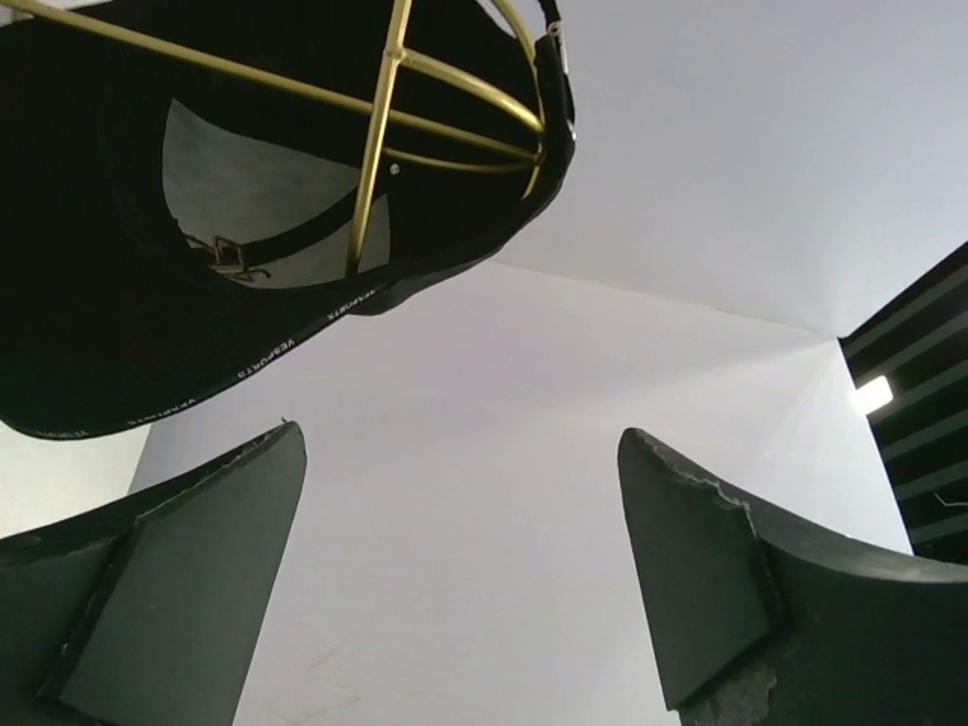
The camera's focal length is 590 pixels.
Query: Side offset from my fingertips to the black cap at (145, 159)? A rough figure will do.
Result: Roughly 6 in left.
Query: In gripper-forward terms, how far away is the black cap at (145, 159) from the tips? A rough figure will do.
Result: It's 6 in.
